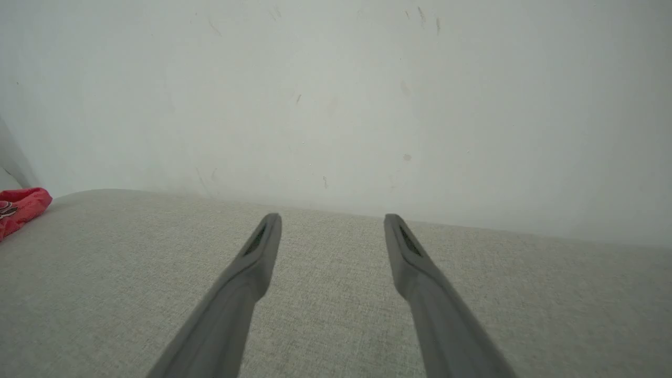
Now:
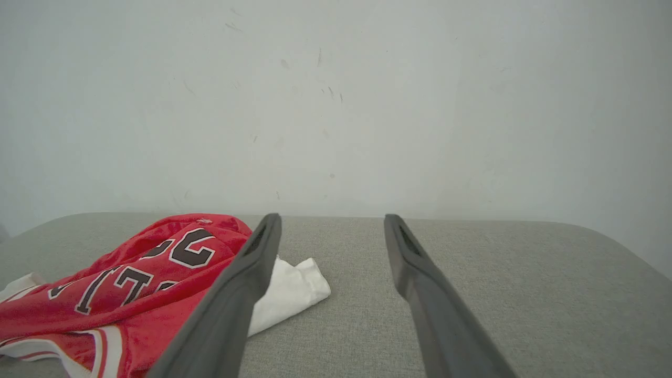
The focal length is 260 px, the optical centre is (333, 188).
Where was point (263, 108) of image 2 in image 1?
[312, 51]
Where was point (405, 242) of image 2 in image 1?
on the gripper
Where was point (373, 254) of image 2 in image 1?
[510, 324]
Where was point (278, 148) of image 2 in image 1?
[331, 114]
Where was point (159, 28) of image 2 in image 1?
out of view
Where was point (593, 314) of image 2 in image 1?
out of view
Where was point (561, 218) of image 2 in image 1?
out of view
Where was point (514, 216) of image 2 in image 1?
out of view
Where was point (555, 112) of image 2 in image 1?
out of view
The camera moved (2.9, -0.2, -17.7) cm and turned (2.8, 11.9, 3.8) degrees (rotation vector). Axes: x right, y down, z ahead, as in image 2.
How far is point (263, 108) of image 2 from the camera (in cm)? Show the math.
In image 1: (312, 51)
Lens distortion: small
With the camera's turn undone = (312, 51) rotated by (-2.8, -11.9, -3.8) degrees = (248, 65)
Shift in y = 65 − 108 = -43 px
Pixels from centre = 65 − 188 = -123 px
Depth = (focal length × move down − pixels from centre × move ahead) / shift = (260 × (-0.2) − (-123) × (-17.7)) / (-43) = (-52 − 2177.1) / (-43) = -2229.1 / (-43) = 51.8 cm
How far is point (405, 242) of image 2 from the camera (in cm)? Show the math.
In image 1: it moves with the camera, so can't triangulate
Depth ≈ 9.0 cm
